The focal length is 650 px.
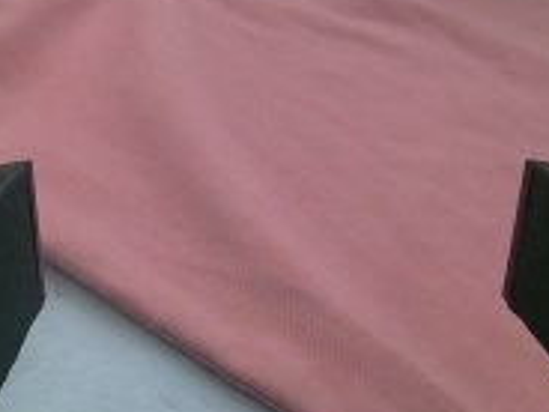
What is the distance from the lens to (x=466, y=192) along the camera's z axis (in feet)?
0.60

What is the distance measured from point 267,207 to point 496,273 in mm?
59

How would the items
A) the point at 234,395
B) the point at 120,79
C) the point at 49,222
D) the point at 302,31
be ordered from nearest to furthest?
the point at 234,395, the point at 49,222, the point at 120,79, the point at 302,31

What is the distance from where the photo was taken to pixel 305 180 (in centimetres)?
17.6

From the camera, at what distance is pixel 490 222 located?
17.7 cm

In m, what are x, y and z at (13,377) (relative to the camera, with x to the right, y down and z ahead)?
(-0.051, 0.033, 0.122)

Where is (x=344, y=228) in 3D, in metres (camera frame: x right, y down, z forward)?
(0.017, 0.006, 0.166)

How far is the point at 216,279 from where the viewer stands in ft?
0.48

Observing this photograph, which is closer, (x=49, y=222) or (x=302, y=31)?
(x=49, y=222)

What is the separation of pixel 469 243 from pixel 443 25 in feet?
0.36

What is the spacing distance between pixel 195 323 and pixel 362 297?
40 mm

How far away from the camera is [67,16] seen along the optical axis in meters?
0.21

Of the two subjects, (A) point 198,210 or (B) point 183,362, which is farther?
(A) point 198,210

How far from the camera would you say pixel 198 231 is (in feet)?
0.51

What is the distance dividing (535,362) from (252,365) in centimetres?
6.3

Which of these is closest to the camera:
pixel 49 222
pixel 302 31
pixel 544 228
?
pixel 544 228

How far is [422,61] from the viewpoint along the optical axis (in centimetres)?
22.8

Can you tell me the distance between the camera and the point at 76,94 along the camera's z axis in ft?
0.60

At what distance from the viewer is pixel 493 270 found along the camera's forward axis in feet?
0.54

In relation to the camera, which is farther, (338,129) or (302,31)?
(302,31)

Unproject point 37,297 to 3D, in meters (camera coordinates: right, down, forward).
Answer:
(-0.038, 0.015, 0.101)

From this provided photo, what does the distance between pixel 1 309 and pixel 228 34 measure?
15.5 centimetres

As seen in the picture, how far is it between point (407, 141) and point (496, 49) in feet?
0.24
